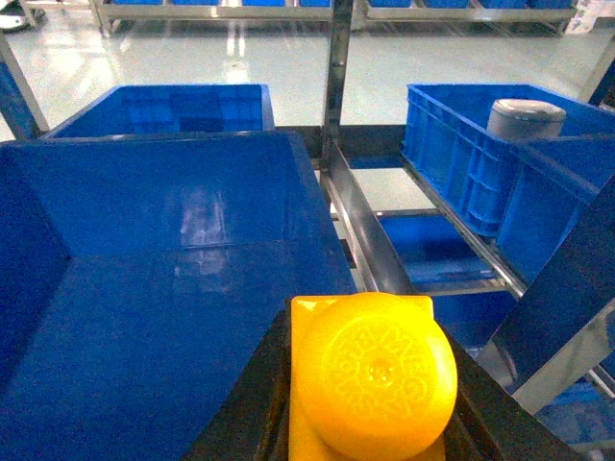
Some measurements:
Out of the spot at pixel column 581, row 279 and the yellow block seen at column 370, row 379, the one further from the camera is the spot at pixel column 581, row 279.
In this image, the depth of the spot at pixel column 597, row 408 is roughly 0.400 m.
Comparing how far the spot at pixel column 514, row 413 and the spot at pixel column 546, row 284 are from the camera, the nearer is the spot at pixel column 514, row 413.
The straight-line distance between the spot at pixel column 252, row 382 and the yellow block seen at column 370, row 379 is 0.022 m.
Of the two, the spot at pixel column 303, row 407 and the spot at pixel column 521, row 221, the one nearest the camera is the spot at pixel column 303, row 407.
Along the camera's viewing axis, the spot at pixel column 252, row 382 is 0.071 m out.
